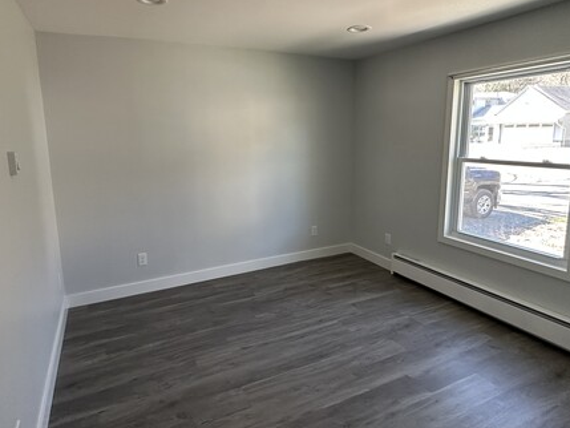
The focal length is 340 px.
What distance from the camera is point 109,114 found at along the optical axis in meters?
2.86

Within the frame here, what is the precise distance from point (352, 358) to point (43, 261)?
7.21 ft

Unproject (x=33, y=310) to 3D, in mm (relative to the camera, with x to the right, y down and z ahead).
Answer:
(-1374, 519, 1755)

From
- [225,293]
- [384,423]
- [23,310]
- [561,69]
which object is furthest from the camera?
[225,293]

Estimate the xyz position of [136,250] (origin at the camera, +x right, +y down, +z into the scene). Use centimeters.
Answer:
(-148, 35, 324)

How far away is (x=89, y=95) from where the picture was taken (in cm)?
275

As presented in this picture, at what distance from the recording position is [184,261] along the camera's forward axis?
3513mm

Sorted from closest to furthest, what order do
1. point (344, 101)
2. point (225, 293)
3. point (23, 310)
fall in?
point (23, 310) → point (225, 293) → point (344, 101)

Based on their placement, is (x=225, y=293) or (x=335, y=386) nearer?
(x=335, y=386)

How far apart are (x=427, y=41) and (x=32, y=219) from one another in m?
3.60

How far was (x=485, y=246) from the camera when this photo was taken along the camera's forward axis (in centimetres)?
317

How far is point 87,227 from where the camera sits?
2.97m

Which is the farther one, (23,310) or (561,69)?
(561,69)

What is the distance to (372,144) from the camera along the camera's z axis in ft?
13.3

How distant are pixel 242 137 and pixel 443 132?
195 cm

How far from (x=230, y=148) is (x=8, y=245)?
7.78ft

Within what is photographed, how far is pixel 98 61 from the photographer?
2.72 m

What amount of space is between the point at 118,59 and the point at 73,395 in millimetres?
2612

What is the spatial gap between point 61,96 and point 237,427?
111 inches

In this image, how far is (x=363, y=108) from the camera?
13.4ft

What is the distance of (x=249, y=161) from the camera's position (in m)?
3.66

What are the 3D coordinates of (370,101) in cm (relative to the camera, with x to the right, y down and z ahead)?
(96, -133, 399)

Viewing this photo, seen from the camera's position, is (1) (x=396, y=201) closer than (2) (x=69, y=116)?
No
